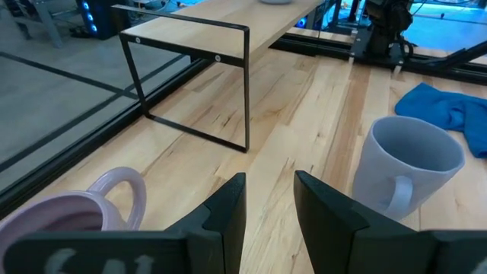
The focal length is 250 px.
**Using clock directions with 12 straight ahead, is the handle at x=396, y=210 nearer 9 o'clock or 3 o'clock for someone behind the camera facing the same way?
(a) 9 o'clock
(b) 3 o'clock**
b

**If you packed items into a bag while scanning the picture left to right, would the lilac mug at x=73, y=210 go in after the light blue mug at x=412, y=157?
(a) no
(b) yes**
a

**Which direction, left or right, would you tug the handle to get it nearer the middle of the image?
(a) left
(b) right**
a

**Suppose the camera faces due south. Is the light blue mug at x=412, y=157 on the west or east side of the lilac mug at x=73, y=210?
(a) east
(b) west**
b

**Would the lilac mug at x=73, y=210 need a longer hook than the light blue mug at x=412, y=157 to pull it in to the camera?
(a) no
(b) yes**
a

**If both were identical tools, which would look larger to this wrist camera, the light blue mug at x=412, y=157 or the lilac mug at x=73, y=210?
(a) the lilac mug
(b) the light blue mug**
a

